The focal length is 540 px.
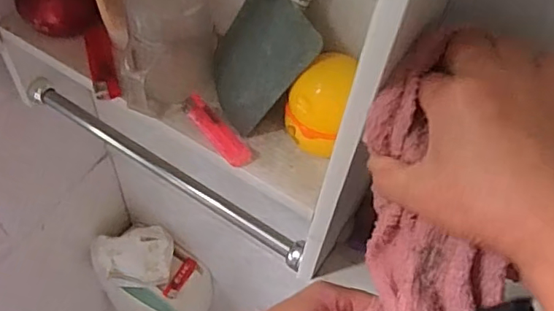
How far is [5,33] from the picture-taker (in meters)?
0.547

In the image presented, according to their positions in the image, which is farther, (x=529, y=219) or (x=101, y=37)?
(x=101, y=37)

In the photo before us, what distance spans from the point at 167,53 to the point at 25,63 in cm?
24.4

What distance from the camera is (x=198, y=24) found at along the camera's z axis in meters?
0.441

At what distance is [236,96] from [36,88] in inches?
11.29

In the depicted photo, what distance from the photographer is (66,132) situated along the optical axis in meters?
0.764

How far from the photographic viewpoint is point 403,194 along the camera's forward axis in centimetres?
29.1

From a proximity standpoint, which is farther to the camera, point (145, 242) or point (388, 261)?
point (145, 242)

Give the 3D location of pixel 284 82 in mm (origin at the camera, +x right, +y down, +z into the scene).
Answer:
(6, -57, 429)

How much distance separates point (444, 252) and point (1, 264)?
68.7 centimetres

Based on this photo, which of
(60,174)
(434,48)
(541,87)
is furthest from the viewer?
(60,174)

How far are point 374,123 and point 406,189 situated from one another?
0.043 meters

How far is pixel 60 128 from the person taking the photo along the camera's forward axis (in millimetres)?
750

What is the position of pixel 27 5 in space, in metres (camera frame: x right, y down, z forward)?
(-0.230, -0.138, 0.499)

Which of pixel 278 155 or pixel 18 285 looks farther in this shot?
pixel 18 285

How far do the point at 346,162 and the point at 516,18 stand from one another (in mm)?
137

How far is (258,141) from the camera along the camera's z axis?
468 millimetres

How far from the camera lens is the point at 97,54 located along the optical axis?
0.505 m

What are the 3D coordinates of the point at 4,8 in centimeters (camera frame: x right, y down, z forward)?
(-26.6, -14.3, 52.7)

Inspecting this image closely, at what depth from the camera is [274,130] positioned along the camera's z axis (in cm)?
47.4

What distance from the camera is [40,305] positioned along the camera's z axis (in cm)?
92.9

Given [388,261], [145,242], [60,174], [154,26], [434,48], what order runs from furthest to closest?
[145,242]
[60,174]
[154,26]
[388,261]
[434,48]

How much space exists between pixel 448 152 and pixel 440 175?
0.040 feet
